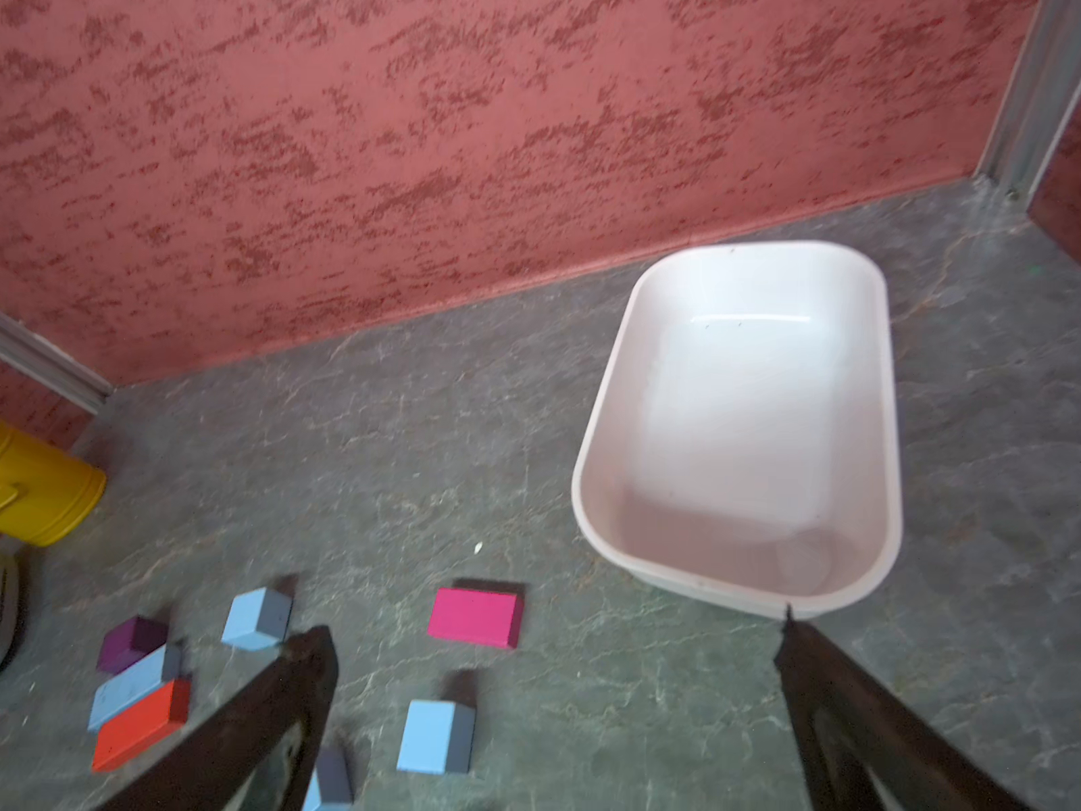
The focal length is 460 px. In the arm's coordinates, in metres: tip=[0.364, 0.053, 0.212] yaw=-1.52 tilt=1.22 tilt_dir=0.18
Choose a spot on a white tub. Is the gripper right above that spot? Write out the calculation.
White tub: pixel (740, 422)
Spot straight below the gripper: (682, 767)
Error right in the image: about 0.078 m
Error up in the image: about 0.187 m
Image right, in the arm's axes = (cos(yaw), sin(yaw)) = (cos(-1.52), sin(-1.52)) = (0.051, -0.999)
Image up, in the arm's axes = (-sin(yaw), cos(yaw)) = (0.999, 0.051)
Move = error right * image right + error up * image up = 0.078 * (0.051, -0.999) + 0.187 * (0.999, 0.051) = (0.191, -0.068) m
Target = tip + move = (0.364, 0.053) + (0.191, -0.068) = (0.555, -0.015) m
Length of the move = sqrt(0.191^2 + (-0.068)^2) = 0.203 m
Lined up (within 0.02 m)? 0.203 >= 0.02, so no
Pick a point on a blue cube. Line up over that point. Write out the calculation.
Blue cube: pixel (436, 737)
Spot straight below the gripper: (682, 767)
Error right in the image: about -0.128 m
Error up in the image: about 0.012 m
Image right, in the arm's axes = (cos(yaw), sin(yaw)) = (cos(-1.52), sin(-1.52)) = (0.051, -0.999)
Image up, in the arm's axes = (-sin(yaw), cos(yaw)) = (0.999, 0.051)
Move = error right * image right + error up * image up = -0.128 * (0.051, -0.999) + 0.012 * (0.999, 0.051) = (0.005, 0.128) m
Target = tip + move = (0.364, 0.053) + (0.005, 0.128) = (0.369, 0.181) m
Length of the move = sqrt(0.005^2 + 0.128^2) = 0.128 m
Lined up before moving (within 0.02 m)? 0.128 >= 0.02, so no
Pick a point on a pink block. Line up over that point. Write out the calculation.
Pink block: pixel (473, 617)
Spot straight below the gripper: (682, 767)
Error right in the image: about -0.119 m
Error up in the image: about 0.075 m
Image right, in the arm's axes = (cos(yaw), sin(yaw)) = (cos(-1.52), sin(-1.52)) = (0.051, -0.999)
Image up, in the arm's axes = (-sin(yaw), cos(yaw)) = (0.999, 0.051)
Move = error right * image right + error up * image up = -0.119 * (0.051, -0.999) + 0.075 * (0.999, 0.051) = (0.069, 0.123) m
Target = tip + move = (0.364, 0.053) + (0.069, 0.123) = (0.433, 0.176) m
Length of the move = sqrt(0.069^2 + 0.123^2) = 0.141 m
Lined up before moving (within 0.02 m)? 0.141 >= 0.02, so no
